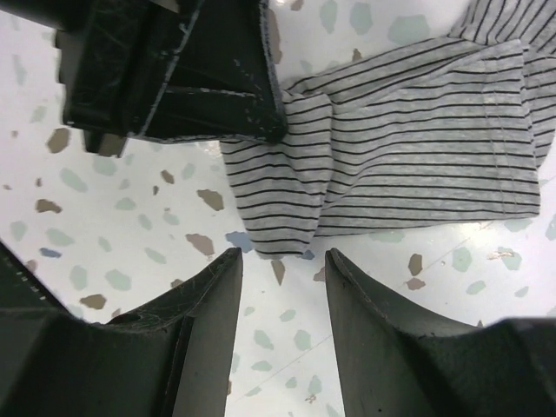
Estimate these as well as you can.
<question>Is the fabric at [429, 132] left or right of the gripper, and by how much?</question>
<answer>7.9 centimeters right</answer>
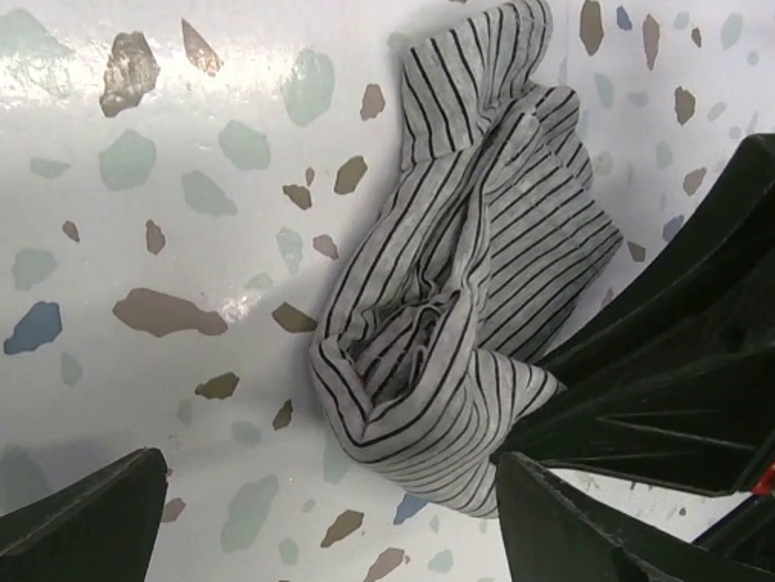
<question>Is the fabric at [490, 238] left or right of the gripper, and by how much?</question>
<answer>5.3 centimeters right</answer>
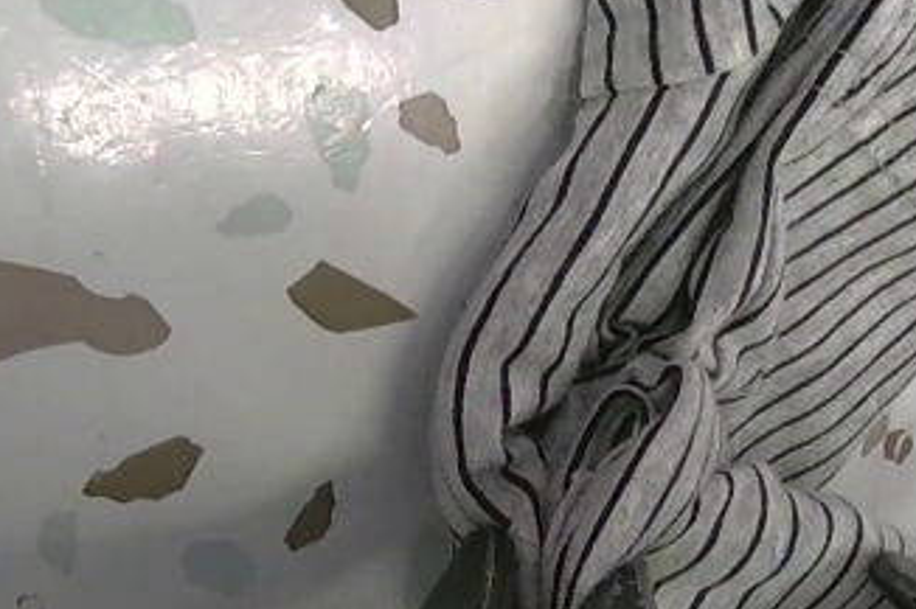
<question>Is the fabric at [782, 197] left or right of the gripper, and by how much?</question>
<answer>3.1 centimeters right</answer>
